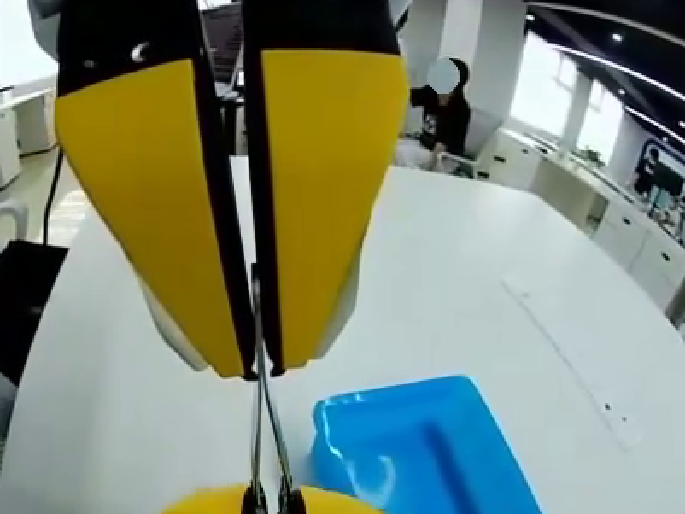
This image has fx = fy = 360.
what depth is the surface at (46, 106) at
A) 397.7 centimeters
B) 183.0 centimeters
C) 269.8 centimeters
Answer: C
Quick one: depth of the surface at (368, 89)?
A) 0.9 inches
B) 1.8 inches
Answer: B
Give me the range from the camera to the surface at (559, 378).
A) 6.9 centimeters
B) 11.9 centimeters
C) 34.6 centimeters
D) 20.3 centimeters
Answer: C
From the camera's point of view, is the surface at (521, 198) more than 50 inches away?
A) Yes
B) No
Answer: B
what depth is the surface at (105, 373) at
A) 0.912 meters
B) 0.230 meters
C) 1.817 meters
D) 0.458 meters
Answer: B
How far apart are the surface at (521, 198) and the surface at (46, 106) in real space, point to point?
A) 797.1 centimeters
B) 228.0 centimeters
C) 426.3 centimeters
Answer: C
